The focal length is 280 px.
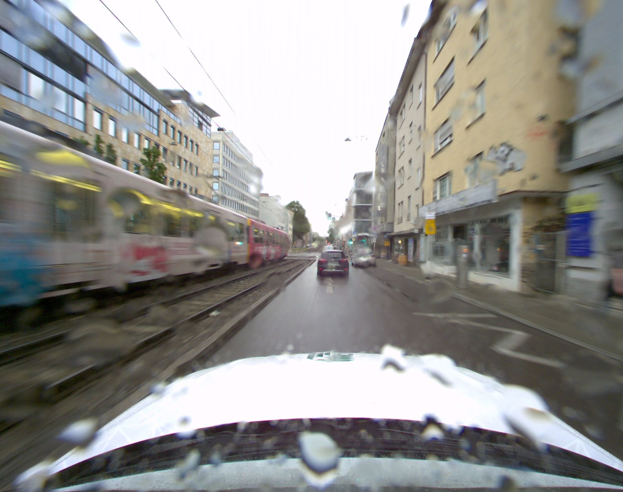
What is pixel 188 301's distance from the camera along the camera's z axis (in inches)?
328

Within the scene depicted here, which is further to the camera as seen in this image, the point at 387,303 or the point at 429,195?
the point at 429,195

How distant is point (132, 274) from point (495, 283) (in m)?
12.0

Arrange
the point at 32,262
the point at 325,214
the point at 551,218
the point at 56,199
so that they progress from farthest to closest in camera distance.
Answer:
1. the point at 325,214
2. the point at 551,218
3. the point at 56,199
4. the point at 32,262

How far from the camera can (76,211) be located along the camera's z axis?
6204 millimetres

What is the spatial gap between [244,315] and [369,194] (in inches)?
2266

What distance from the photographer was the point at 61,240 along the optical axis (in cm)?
582

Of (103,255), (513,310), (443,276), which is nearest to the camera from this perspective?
(513,310)

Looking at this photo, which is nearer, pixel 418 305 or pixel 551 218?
pixel 418 305

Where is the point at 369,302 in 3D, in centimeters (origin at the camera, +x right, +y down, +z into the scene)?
(167, 156, 783)

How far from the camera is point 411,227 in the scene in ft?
71.5

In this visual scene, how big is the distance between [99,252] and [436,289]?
10.3 meters

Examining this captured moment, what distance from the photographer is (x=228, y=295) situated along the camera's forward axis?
31.9 feet

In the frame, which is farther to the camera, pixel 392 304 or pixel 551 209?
pixel 551 209

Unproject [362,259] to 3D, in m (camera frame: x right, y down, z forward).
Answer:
(4.32, 1.09, 23.35)

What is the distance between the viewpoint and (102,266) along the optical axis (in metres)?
6.84

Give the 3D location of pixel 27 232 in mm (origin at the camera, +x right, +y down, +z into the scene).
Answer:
(-4906, -241, 5187)

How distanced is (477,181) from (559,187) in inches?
135

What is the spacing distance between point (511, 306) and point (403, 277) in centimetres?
833

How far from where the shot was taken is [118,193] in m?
7.38

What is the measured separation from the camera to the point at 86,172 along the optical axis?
20.9ft

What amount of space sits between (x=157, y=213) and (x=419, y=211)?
14.2 m

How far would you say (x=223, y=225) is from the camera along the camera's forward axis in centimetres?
1462
